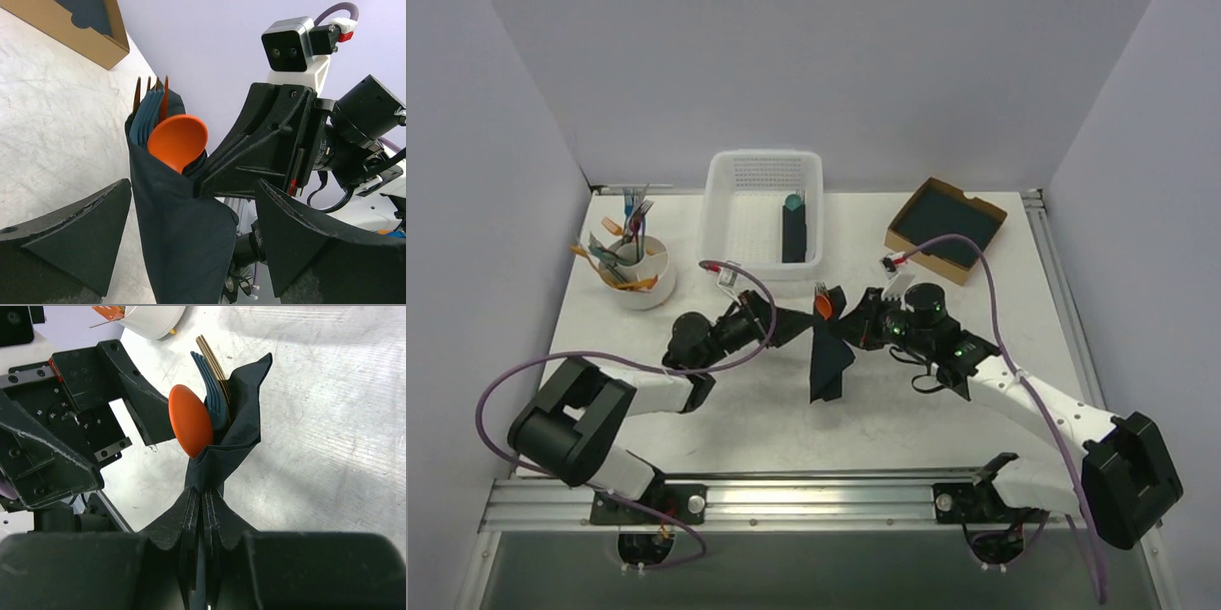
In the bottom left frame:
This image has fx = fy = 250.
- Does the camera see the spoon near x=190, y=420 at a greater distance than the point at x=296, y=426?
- No
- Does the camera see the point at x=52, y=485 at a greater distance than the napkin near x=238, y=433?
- Yes
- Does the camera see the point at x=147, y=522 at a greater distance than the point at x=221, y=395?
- Yes
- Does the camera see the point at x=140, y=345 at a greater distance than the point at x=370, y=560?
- Yes
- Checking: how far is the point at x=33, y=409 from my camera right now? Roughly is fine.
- About 20 centimeters from the camera.
